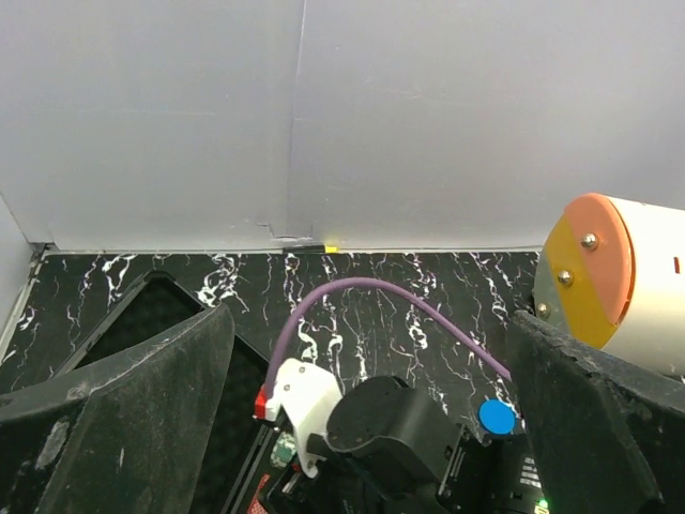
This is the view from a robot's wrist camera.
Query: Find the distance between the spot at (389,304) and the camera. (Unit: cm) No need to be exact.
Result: 75 centimeters
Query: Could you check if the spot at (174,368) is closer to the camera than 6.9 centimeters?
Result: no
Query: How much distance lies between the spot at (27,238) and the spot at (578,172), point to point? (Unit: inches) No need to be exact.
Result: 36 inches
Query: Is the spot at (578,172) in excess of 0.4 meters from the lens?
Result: yes
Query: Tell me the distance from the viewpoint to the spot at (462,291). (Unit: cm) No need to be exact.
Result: 78 centimeters
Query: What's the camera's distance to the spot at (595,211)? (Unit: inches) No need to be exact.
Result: 24 inches
